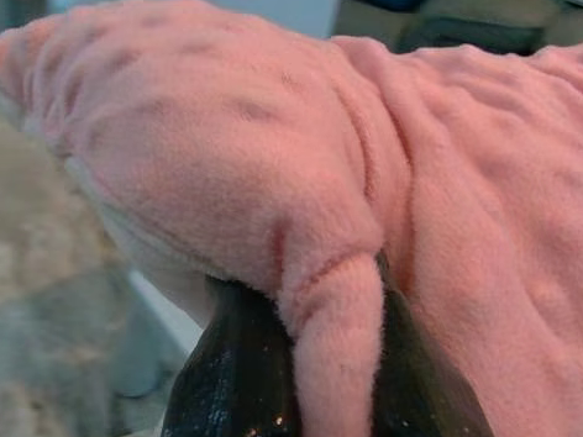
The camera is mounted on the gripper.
Query: What's the range from the camera to the pillow near 337,306? Reply in plain English.
Result: Approximately 2.5 inches.
Query: how far away is the surface at 560,399 from the pillow near 337,306
Reply in plain English.
Result: About 1.9 inches.
Query: If you measured straight from the surface at 213,143 to the surface at 334,124 with a ruler, what would you get? Reply in plain English.
Result: Estimated: 1.0 inches.
Query: Length of the straight line joining the surface at 476,212 and the surface at 360,387? Reply in plain English.
Result: Close to 2.2 inches.
Query: How far does the surface at 334,124 lie from the point of view of this shot? Reply in plain English.
Result: Approximately 3.5 inches.
Query: Tell me the distance between the camera and the surface at 189,183. Reply in plain English.
Result: Depth: 2.8 inches.
Query: distance from camera to the surface at 495,293? Reply in plain English.
Result: About 3.6 inches.
